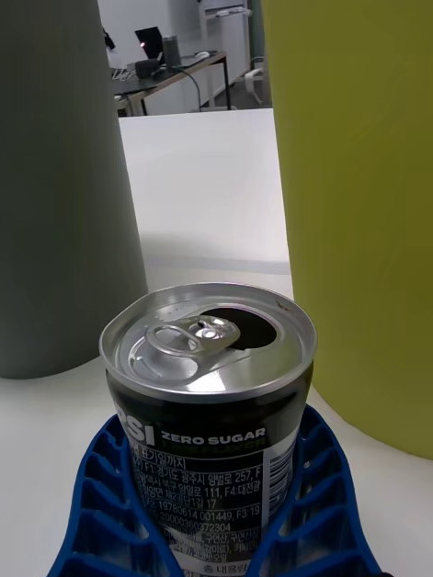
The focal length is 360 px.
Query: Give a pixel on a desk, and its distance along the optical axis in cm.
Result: <168, 73>, 184.8 cm
